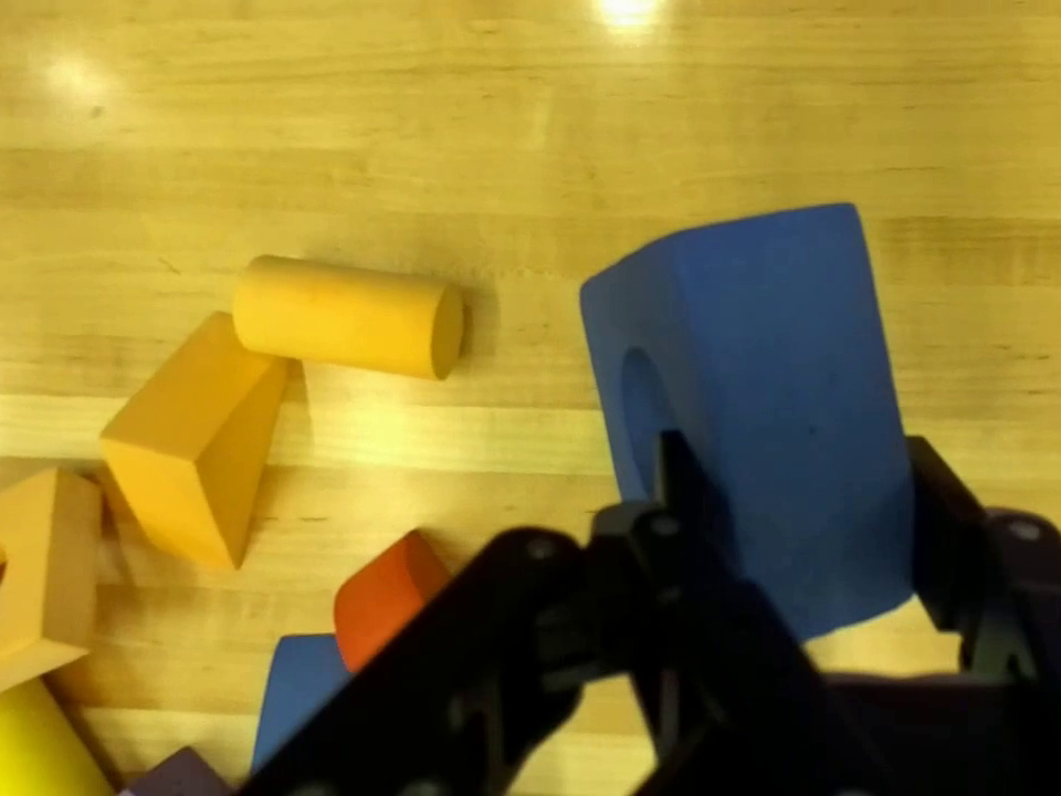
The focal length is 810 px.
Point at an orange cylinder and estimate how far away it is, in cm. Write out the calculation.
Position in the image: (345, 317)
Edge pixels: (341, 364), (355, 268)
Apparent span = sqrt((355 - 341)^2 + (364 - 268)^2) = 97 px
Actual span ≈ 3.6 cm
Distance = focal length * actual span / apparent span = 810 * 3.6 / 97 = 30.1 cm
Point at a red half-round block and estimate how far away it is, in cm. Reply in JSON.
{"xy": [384, 596], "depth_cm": 30.1}
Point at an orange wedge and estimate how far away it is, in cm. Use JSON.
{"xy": [196, 436], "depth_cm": 29.1}
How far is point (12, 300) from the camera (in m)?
0.34
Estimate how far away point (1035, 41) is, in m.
0.32
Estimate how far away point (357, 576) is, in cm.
32.0
